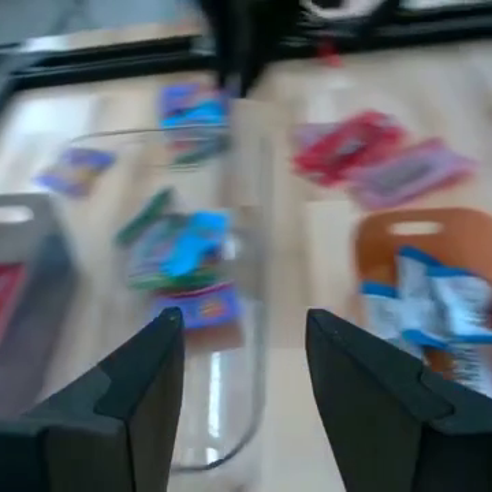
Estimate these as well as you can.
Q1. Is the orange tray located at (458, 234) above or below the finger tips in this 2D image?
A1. The orange tray located at (458, 234) appears above the finger tips in the 2D image.

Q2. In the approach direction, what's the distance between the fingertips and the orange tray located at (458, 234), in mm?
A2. 214 millimeters from the fingertips.

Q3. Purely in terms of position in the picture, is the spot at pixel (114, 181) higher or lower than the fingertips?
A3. In the picture, the spot at pixel (114, 181) appears higher than the fingertips.

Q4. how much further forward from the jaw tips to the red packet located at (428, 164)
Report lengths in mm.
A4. 331 millimeters or so.

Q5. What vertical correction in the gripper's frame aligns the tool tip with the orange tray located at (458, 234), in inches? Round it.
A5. Go 2 inches down.

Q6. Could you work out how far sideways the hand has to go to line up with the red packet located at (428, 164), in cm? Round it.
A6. 20 centimeters to the right.

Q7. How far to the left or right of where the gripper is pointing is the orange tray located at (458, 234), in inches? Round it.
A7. It's 7 inches to the right.

